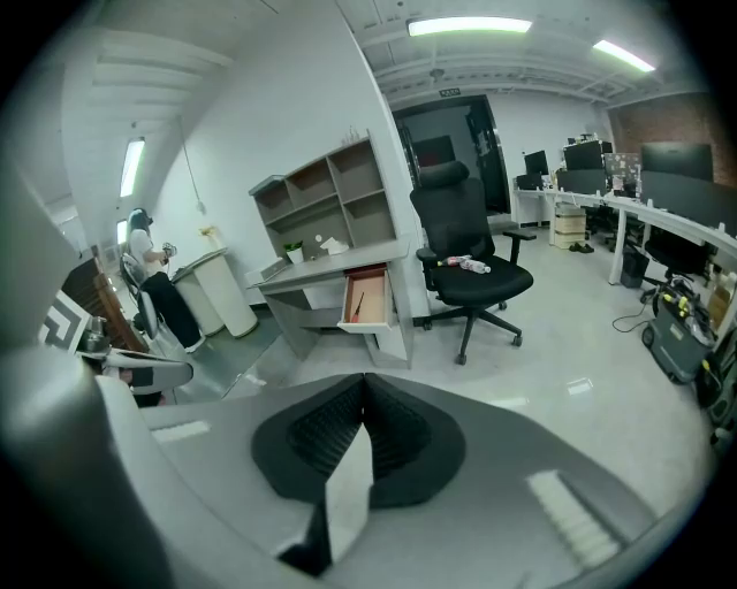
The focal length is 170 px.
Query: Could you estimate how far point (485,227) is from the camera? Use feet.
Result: 3.5 ft
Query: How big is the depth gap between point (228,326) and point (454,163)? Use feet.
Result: 1.0 ft
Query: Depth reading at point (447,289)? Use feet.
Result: 2.9 ft
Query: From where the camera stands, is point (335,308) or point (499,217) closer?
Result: point (335,308)
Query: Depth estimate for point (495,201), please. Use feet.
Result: 10.4 ft
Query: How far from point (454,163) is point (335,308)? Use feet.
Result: 4.7 ft
